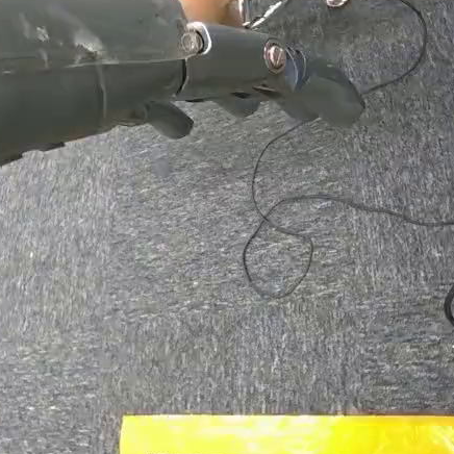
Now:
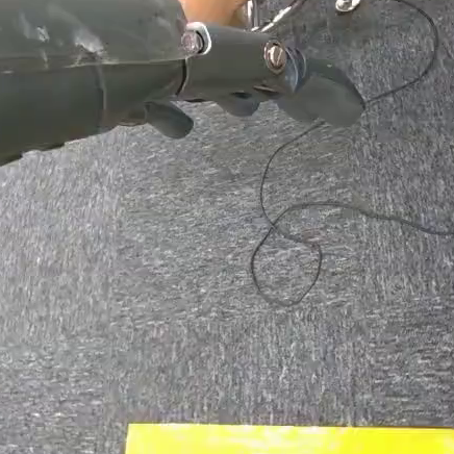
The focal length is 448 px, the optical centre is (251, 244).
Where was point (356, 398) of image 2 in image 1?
[346, 387]
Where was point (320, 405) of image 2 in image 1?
[311, 394]
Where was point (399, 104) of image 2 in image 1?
[388, 98]
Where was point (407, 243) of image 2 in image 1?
[396, 234]
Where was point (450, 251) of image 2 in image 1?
[438, 242]
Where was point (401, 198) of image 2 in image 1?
[390, 190]
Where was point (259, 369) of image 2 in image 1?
[251, 360]
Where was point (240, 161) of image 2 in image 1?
[231, 156]
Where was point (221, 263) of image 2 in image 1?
[213, 257]
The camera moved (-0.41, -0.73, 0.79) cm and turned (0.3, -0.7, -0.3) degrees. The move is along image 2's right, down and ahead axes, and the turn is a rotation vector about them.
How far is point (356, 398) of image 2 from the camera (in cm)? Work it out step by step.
Same point in image 1: (346, 387)
Lens distortion: small
Corrected for the turn = (346, 387) rotated by (-0.3, 0.7, 0.3) degrees = (351, 390)
Disparity in y = 390 - 398 = -8 px, too small to triangulate
Depth by eye ≈ 59.1 cm
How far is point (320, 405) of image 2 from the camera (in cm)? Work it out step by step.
Same point in image 1: (311, 394)
Lens distortion: small
Corrected for the turn = (311, 394) rotated by (-0.3, 0.7, 0.3) degrees = (316, 397)
Disparity in y = 397 - 405 = -8 px, too small to triangulate
Depth by eye ≈ 61.2 cm
